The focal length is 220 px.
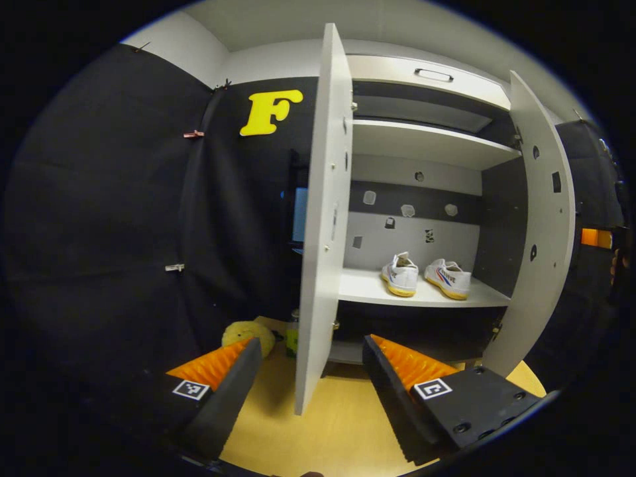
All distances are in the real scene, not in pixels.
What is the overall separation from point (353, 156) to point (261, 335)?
0.730 m

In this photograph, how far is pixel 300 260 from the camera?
2.815 feet

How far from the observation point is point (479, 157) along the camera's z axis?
0.456m

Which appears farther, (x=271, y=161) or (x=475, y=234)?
(x=271, y=161)

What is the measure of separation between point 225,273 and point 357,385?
754 millimetres

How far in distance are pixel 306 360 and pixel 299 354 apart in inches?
0.50

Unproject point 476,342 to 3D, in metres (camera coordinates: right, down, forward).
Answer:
(0.473, 0.346, 0.423)

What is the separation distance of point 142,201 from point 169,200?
0.484ft

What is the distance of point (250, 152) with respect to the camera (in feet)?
2.740

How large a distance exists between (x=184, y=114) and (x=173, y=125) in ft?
0.344

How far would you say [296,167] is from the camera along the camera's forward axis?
0.826 meters

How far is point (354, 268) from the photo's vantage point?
0.695m

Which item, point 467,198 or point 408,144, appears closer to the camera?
point 408,144

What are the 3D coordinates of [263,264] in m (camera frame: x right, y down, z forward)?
(-0.232, 0.126, 0.872)

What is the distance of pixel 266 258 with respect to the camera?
868mm

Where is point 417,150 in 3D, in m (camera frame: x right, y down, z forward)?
(0.307, -0.307, 0.546)

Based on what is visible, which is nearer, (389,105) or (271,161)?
(389,105)

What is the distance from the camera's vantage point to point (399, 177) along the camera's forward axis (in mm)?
658

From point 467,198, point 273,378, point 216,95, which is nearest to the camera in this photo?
point 273,378

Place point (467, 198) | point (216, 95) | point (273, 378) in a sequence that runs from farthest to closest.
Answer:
point (216, 95)
point (467, 198)
point (273, 378)

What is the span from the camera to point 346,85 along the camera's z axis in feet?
0.895

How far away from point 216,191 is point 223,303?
1.960ft

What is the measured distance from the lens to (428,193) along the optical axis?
64.2 centimetres
